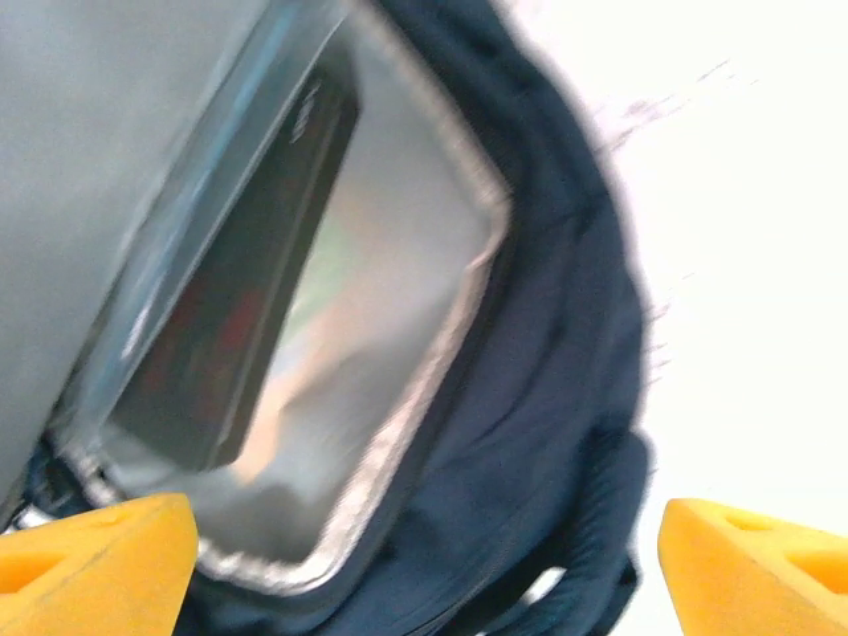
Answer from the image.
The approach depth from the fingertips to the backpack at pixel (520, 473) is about 6.7 centimeters.
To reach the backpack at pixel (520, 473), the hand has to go right.
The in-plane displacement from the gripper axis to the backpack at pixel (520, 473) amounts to 3.1 centimeters to the right and 5.3 centimeters down.
